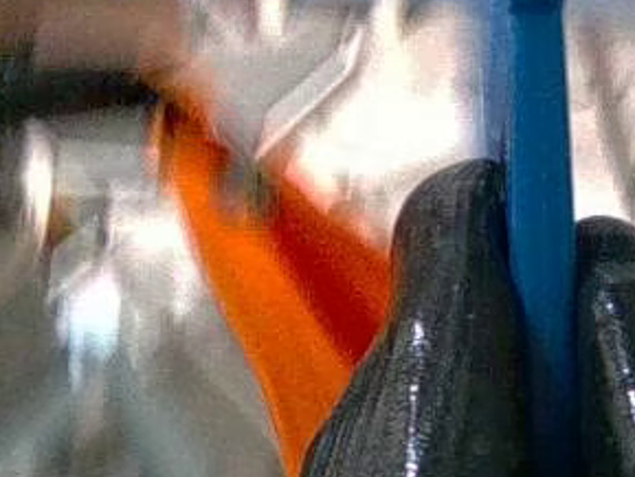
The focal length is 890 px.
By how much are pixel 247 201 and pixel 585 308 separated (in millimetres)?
166

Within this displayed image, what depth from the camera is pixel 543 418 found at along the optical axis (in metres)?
0.069

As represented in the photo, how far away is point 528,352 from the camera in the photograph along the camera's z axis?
2.80 inches

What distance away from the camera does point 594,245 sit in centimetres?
7.7

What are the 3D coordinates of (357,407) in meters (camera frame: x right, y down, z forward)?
(0.003, 0.012, 0.066)

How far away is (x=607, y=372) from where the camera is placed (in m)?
0.064

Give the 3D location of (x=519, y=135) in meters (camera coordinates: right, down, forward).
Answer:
(0.018, -0.009, 0.078)

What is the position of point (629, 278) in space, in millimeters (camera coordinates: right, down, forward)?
(26, 3, 71)

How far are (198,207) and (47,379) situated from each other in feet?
2.564

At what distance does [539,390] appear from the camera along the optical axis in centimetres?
7.0

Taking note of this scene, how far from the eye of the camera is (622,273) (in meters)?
0.072

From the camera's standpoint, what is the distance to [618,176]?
89.1cm

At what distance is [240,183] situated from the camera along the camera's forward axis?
0.772 feet

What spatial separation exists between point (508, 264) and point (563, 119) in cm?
1.4

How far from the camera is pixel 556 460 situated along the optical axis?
0.223ft
